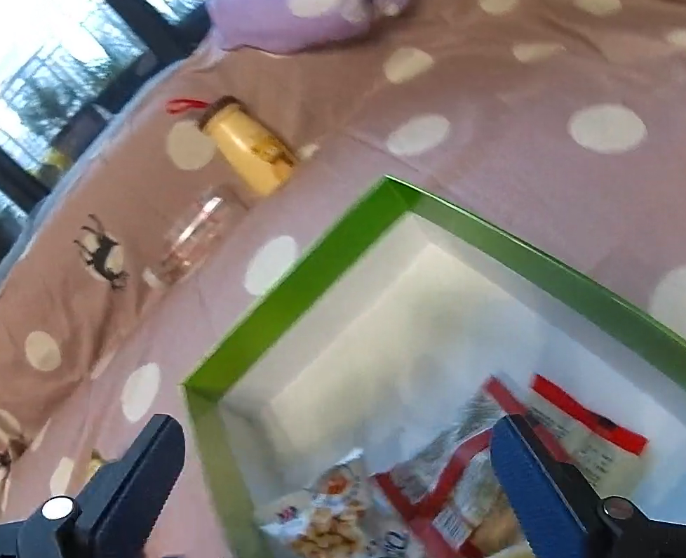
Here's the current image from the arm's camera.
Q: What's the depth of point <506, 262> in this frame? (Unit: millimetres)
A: 218 mm
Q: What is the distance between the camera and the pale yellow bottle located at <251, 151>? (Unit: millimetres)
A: 514 mm
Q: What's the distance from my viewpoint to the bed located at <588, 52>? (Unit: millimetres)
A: 370 mm
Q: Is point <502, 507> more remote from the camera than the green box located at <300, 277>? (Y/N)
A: N
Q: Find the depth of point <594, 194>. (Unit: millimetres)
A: 268 mm
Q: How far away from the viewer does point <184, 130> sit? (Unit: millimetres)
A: 538 mm
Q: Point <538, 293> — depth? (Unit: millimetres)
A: 213 mm
